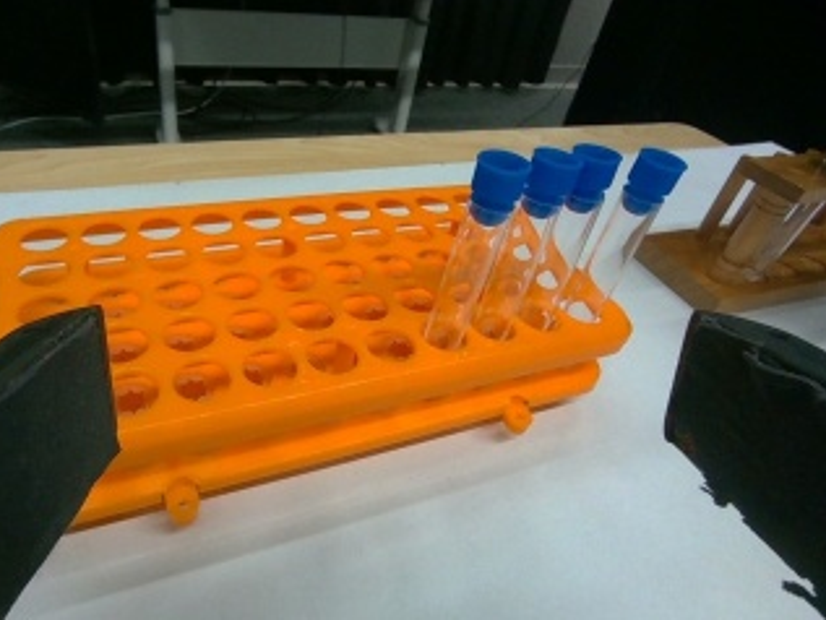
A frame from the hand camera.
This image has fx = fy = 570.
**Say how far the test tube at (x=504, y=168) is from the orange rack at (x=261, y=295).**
9.9 cm.

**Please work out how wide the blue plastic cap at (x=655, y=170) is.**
1.5 cm.

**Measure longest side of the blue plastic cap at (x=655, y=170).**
2.2 cm.

